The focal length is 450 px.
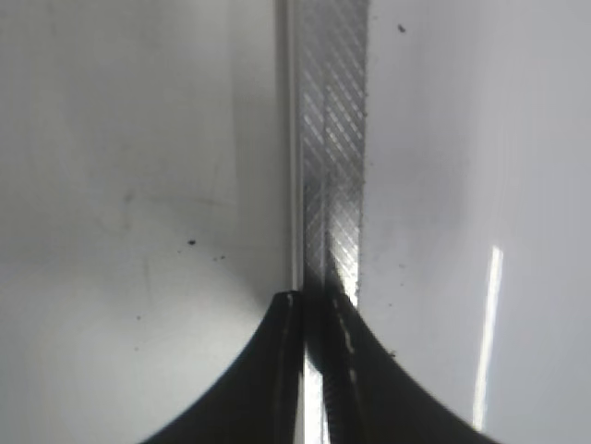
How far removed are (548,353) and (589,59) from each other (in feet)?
0.301

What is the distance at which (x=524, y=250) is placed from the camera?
136 mm

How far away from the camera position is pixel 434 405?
2.79 inches

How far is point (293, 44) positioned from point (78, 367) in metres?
0.101

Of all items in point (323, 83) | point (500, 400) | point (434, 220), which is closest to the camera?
point (323, 83)

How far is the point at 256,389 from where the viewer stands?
0.246ft

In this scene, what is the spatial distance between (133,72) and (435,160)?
0.258ft

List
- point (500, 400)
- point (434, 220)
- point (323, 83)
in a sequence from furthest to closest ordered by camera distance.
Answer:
point (500, 400)
point (434, 220)
point (323, 83)

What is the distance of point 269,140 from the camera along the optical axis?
0.114 m

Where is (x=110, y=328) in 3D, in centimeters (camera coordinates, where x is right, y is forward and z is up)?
(-4.9, 12.2, -3.2)

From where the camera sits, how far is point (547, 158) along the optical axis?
130mm

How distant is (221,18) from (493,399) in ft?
0.464

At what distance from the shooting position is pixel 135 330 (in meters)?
0.123

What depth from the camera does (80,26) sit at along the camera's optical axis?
3.97 inches

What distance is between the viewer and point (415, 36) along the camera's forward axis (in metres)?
0.111

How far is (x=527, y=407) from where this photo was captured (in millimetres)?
155

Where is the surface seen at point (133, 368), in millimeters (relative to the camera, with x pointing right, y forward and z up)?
(-45, 126, -45)

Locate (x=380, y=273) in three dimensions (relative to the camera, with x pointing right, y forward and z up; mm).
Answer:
(24, 127, -19)

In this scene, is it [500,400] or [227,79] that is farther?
[500,400]

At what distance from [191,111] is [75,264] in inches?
1.91

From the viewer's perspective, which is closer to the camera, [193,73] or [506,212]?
[193,73]

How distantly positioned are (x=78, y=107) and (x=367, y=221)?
76 millimetres

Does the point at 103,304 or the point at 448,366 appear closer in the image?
the point at 103,304
